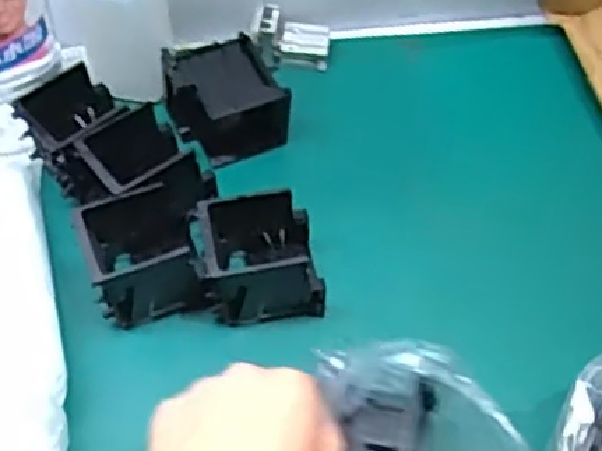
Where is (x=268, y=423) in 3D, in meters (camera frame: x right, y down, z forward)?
(-0.015, 0.090, 0.401)

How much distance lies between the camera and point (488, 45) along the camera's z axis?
718mm

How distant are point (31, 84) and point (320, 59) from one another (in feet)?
0.73

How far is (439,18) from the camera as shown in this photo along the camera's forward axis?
0.72 meters

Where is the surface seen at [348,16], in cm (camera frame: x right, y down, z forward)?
(3.6, -16.2, 70.2)

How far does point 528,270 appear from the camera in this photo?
0.61 meters

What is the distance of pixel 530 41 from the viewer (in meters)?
0.72

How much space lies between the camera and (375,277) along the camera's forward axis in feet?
2.00

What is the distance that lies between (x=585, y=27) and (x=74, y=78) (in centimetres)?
38.8

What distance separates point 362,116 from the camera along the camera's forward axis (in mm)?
679

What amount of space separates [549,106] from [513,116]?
0.090 feet

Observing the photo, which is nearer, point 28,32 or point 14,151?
point 28,32

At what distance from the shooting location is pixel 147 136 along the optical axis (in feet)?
1.95

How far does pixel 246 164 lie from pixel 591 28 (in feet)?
0.94

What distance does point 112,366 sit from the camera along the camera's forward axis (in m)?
0.56

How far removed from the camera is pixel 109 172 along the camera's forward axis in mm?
571

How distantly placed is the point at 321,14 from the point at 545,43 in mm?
176

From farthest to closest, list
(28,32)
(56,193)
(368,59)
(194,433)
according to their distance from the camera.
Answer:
1. (368,59)
2. (56,193)
3. (28,32)
4. (194,433)

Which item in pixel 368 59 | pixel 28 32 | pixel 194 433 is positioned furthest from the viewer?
pixel 368 59

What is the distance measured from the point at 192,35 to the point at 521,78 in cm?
25.2

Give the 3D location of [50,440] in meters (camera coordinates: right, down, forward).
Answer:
(-0.139, 0.119, 0.486)

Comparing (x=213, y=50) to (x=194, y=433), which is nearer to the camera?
(x=194, y=433)
